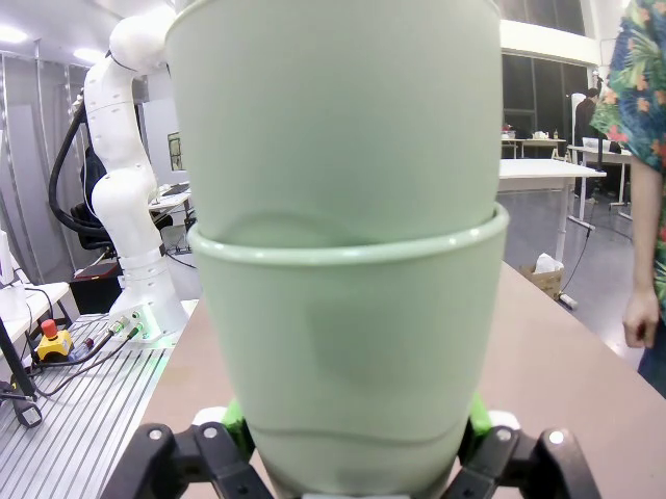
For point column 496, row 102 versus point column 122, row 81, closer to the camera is point column 496, row 102.
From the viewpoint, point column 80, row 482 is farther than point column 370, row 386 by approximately 0.340 m.
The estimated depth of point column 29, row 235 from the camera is 2.923 m.
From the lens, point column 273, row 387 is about 0.075 m away.
